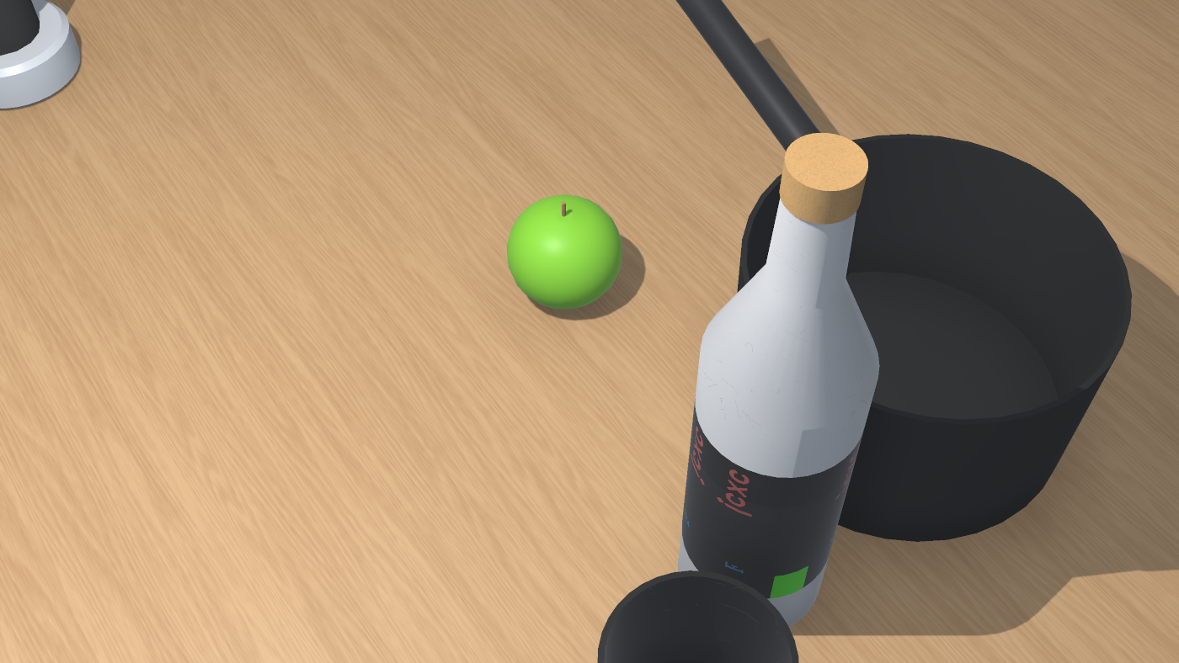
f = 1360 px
<question>If I'm looking through this camera, how far away is the spot at (856,554)?</question>
<answer>28.7 inches</answer>
<question>Measure how far the bottle at pixel (784,393) and the pot at pixel (952,313) are from each other.</question>
<answer>12.5 inches</answer>
<question>At what distance from the camera does the bottle at pixel (784,393) appear?</question>
<answer>21.6 inches</answer>
<question>dist the spot at (1030,384) to the spot at (1,6)?</question>
<answer>27.8 inches</answer>
<question>Given the spot at (1030,384) and the spot at (799,602), return the one farther from the camera.</question>
<answer>The spot at (1030,384)</answer>
<question>Would the pot at pixel (952,313) be more than 26 inches from the camera in this shot? (Y/N)</question>
<answer>Y</answer>
